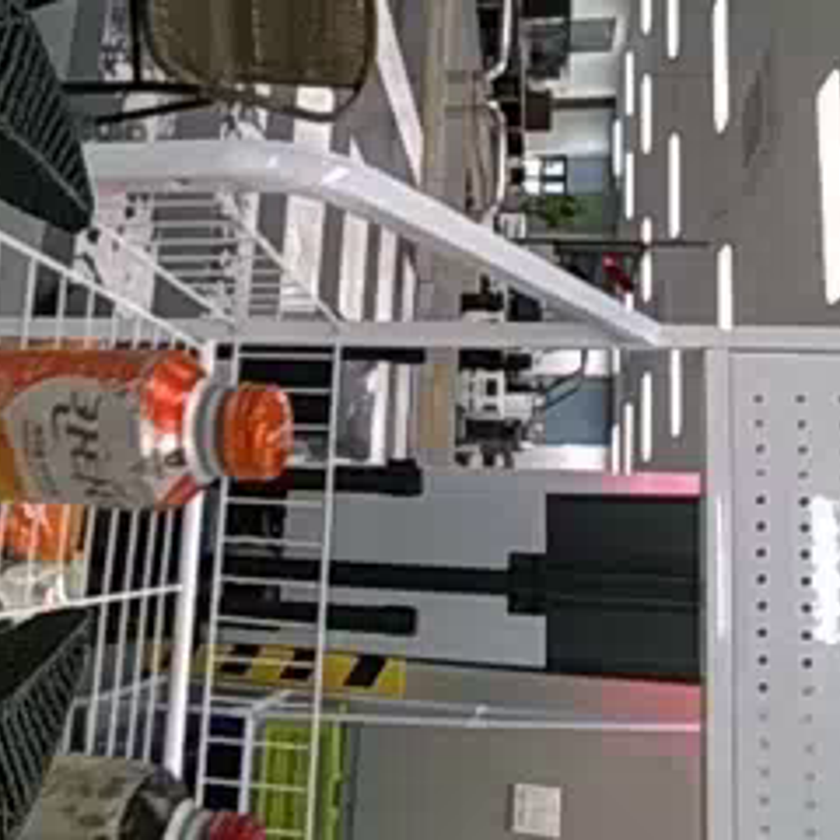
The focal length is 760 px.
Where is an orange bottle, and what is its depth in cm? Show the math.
Position in the image: (89, 428)
Edges: (119, 351), (119, 505)
Apparent span = 505 − 351 = 154 px
True span ≈ 6.0 cm
Distance = focal length × true span / apparent span = 760 × 6.0 / 154 = 29.6 cm
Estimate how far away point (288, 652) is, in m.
2.124
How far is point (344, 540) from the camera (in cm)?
214.4
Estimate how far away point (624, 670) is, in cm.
140.1
